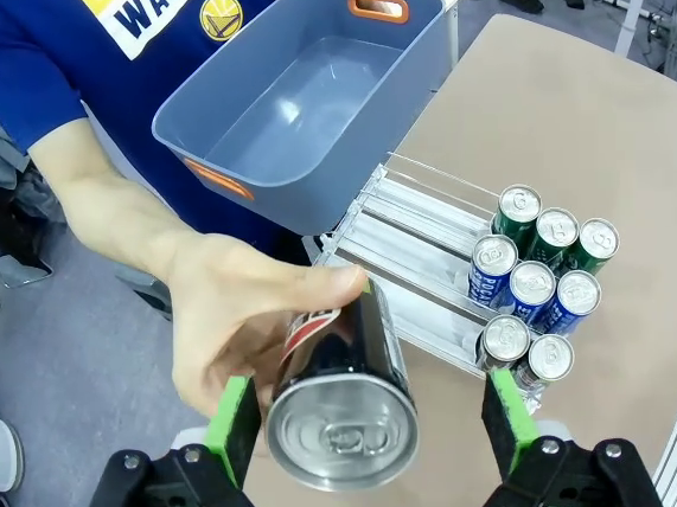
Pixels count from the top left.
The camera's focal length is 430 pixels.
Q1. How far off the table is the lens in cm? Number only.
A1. 58.4

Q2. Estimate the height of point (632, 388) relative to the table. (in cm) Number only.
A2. 0.0

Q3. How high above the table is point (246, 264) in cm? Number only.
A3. 39.0

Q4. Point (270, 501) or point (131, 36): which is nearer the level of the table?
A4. point (270, 501)

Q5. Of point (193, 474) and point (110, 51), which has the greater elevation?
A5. point (193, 474)

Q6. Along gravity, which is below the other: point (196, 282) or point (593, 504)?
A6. point (196, 282)

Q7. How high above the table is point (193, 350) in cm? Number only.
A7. 38.9

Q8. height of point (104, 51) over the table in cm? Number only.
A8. 38.4

